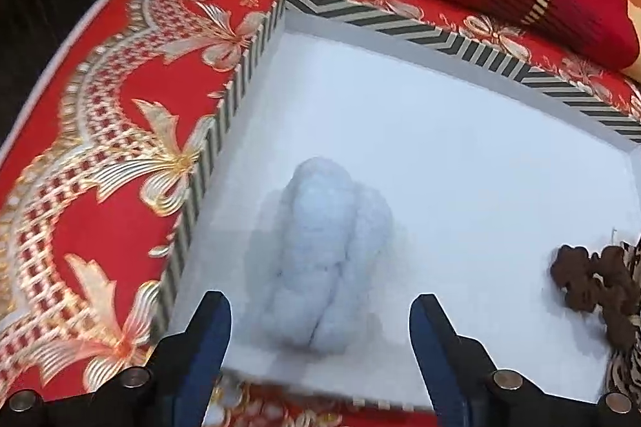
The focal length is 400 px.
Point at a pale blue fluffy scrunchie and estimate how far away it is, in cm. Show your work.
Pixel: (323, 257)
Opposite edges: (291, 345), (349, 176)
Span in pixels = √((349 − 291)² + (345 − 176)²) = 179 px
True span ≈ 7.6 cm
Distance from the camera = focal length × true span ÷ span in pixels = 400 × 7.6 ÷ 179 = 17.0 cm
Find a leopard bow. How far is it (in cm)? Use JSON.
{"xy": [601, 283], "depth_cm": 19.8}
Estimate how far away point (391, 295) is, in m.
0.20
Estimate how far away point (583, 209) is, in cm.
24.1
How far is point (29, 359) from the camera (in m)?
0.15
